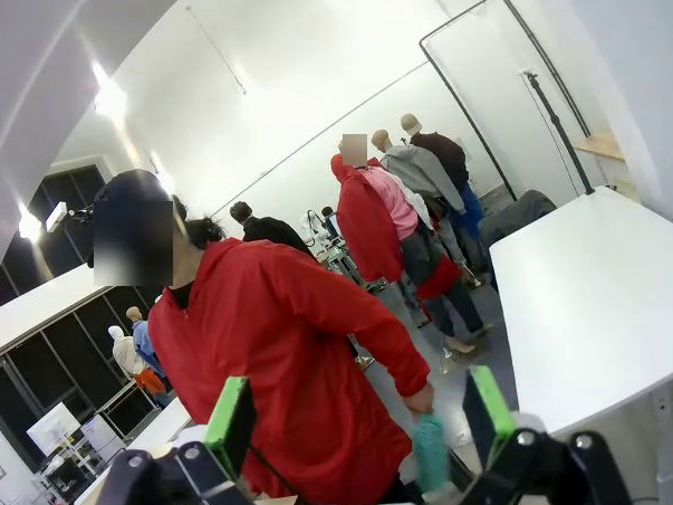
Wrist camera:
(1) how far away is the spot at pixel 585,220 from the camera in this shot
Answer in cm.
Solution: 126.4 centimeters
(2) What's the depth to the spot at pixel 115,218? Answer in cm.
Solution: 73.0 centimeters
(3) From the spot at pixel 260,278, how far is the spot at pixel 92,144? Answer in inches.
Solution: 285.6 inches
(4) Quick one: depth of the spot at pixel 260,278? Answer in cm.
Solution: 80.8 centimeters
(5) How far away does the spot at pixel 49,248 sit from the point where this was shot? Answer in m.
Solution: 5.755 meters
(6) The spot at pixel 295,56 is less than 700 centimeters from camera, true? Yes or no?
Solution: yes
